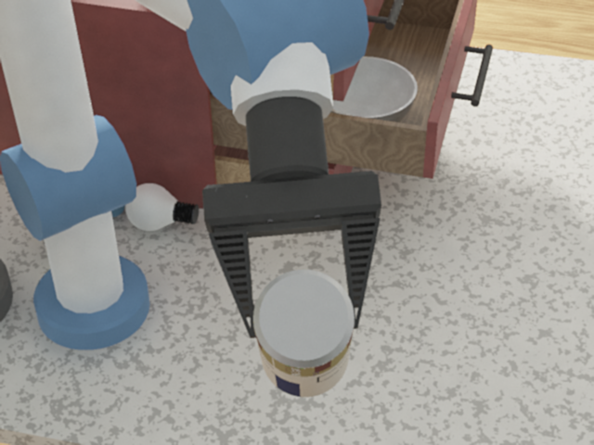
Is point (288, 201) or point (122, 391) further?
point (122, 391)

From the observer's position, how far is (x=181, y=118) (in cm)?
133.7

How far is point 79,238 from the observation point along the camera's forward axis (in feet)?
3.851

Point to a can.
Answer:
(303,332)

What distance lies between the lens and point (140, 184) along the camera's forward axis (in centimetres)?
142.7

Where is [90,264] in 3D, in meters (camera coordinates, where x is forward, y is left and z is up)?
(1.203, 0.220, -0.045)

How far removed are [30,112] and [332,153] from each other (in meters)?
0.390

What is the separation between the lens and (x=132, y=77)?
1315 mm

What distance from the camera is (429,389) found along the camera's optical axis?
1.207 metres

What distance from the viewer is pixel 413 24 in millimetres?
1554

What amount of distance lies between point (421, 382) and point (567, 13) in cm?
209.1

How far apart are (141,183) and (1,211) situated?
18.1 centimetres

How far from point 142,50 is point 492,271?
48.3 centimetres

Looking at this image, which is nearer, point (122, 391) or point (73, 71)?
point (73, 71)

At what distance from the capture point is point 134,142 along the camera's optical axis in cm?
138.3

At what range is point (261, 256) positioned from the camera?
4.470ft

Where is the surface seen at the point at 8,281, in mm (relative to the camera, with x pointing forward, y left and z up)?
(1294, 330, -68)
